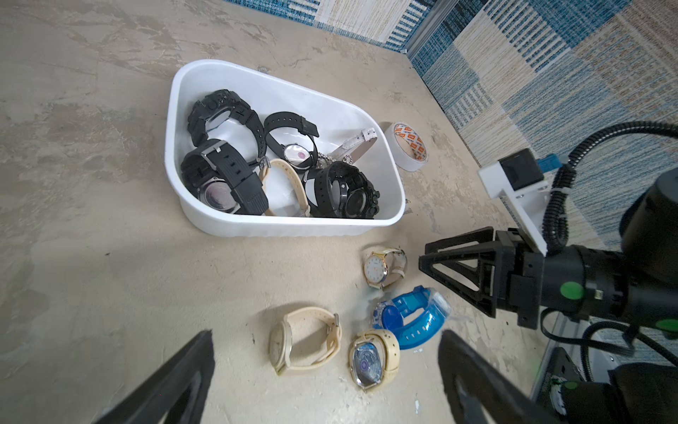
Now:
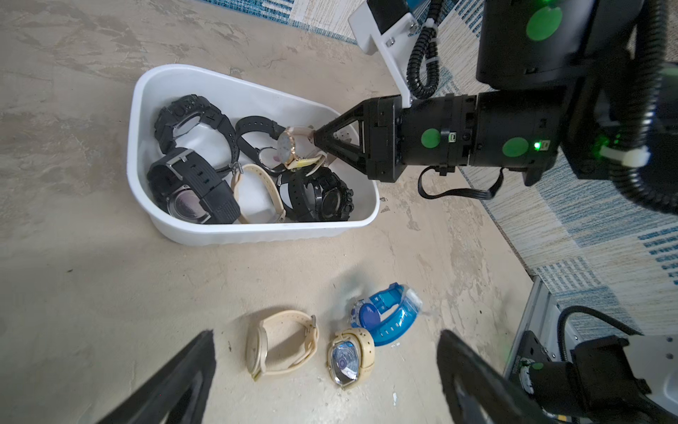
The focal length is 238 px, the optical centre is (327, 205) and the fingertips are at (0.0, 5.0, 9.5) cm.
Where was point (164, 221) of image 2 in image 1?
[197, 208]
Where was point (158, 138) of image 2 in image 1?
[190, 131]
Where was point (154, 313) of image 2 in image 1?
[183, 301]
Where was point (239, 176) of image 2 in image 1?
[267, 170]
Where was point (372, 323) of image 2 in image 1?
[393, 326]
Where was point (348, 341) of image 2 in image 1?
[370, 342]
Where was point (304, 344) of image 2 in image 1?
[326, 342]
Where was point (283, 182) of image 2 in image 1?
[310, 177]
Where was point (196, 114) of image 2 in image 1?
[227, 109]
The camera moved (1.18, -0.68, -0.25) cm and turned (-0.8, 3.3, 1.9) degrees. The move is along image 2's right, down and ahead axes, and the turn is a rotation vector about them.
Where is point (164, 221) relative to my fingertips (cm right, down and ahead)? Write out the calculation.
In image 1: (197, 208)
Lens distortion: small
Without the rotation = (197, 208) rotated by (0.8, -3.3, -1.9) degrees = (179, 209)
Parallax in x = 179 - 164 = 15 px
Pixels from centre = 179 - 327 = -148 px
Depth = (focal length × move right - pixels from centre × move ahead) / parallax = (238 × 1.18 - (-148) × (-0.25)) / 15 = (280.84 - 37) / 15 = 243.84 / 15 = 16.3 cm
Right of the camera = (x - centre x) × depth / focal length = (164 - 327) × 16.3 / 238 = -11.2 cm
Down from the camera = (y - centre y) × depth / focal length = (221 - 205) × 16.3 / 238 = 1.1 cm
Offset = (right, down, depth) - fingertips = (-11.2, 1.1, 16.3) - (0.0, 5.0, 9.5) = (-11.2, -3.9, 6.8) cm
If I closed now, would that point be between the fingertips? no
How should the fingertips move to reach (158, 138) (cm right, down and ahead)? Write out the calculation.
In image 1: (190, 131)
Lens distortion: small, but non-square pixels can throw off triangulation
Depth by eye ≈ 22.2 cm
Right of the camera ≈ -15.8 cm
Down from the camera ≈ -5.8 cm
Offset = (right, down, depth) - fingertips = (-15.8, -5.8, 22.2) - (0.0, 5.0, 9.5) = (-15.8, -10.8, 12.7) cm
If I closed now, would that point be between the fingertips? no
